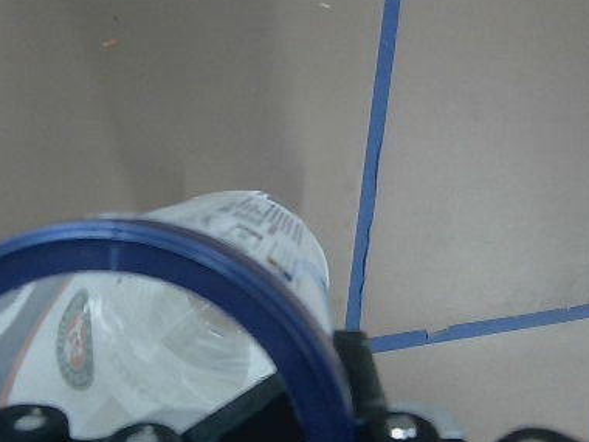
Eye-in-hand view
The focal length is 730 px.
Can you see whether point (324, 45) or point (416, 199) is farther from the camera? point (416, 199)
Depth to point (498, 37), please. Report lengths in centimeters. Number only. 39.2
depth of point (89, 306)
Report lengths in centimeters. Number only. 19.0
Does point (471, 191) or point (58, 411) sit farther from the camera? point (471, 191)
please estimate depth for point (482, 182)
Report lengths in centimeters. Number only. 41.5
